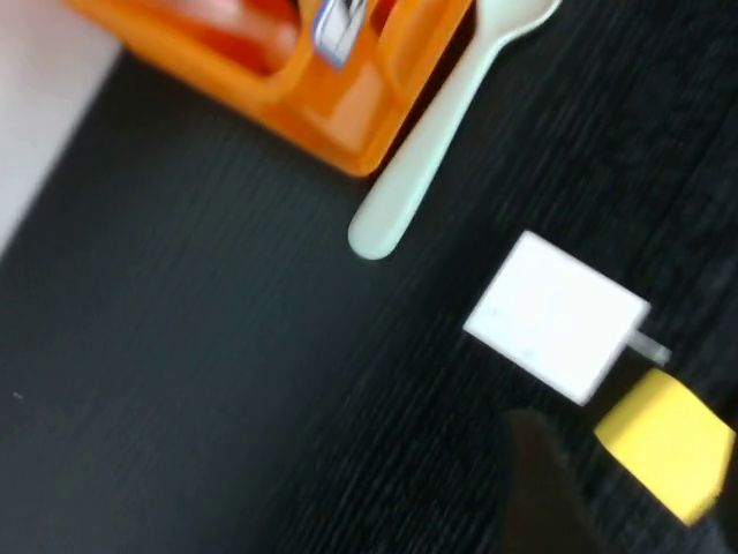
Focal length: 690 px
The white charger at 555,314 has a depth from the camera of 11.4 inches.
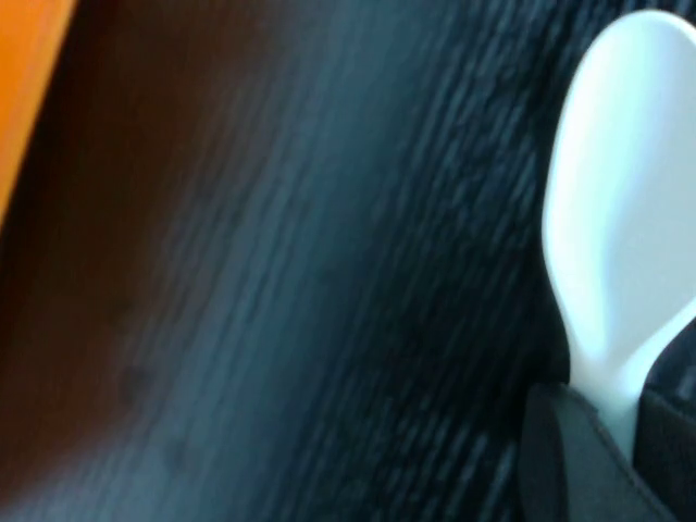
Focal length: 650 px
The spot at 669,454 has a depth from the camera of 3.9 inches.
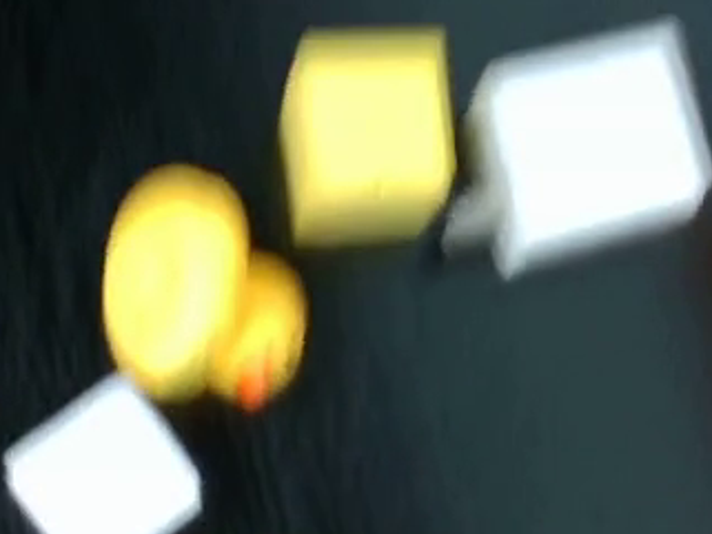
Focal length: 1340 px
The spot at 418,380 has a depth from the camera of 14.8 inches.
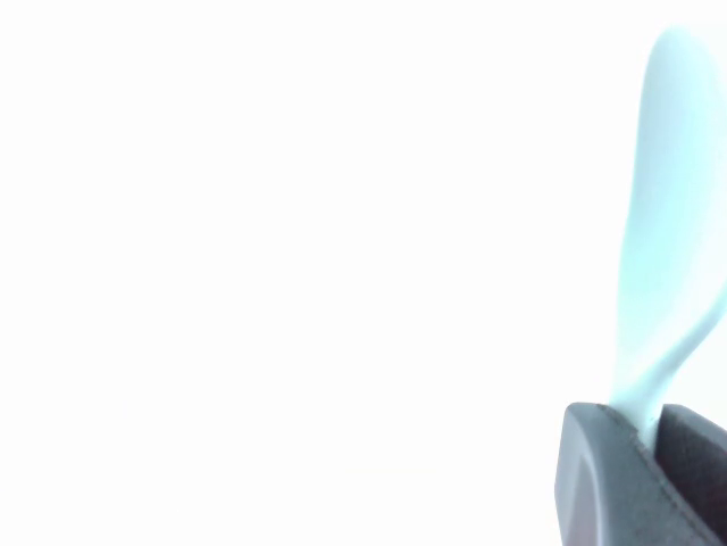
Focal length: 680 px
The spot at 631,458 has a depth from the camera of 3.6 inches.
